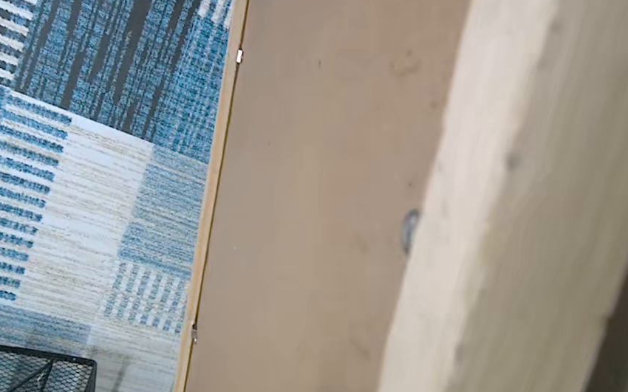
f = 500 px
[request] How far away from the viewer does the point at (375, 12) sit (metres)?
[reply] 0.131 metres
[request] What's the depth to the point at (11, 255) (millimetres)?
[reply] 556 millimetres
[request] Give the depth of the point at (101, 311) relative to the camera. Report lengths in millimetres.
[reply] 596 millimetres
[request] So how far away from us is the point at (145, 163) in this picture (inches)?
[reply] 22.3 inches
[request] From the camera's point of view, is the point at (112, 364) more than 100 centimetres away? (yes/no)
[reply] No
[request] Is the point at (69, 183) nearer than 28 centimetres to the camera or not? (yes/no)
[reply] No
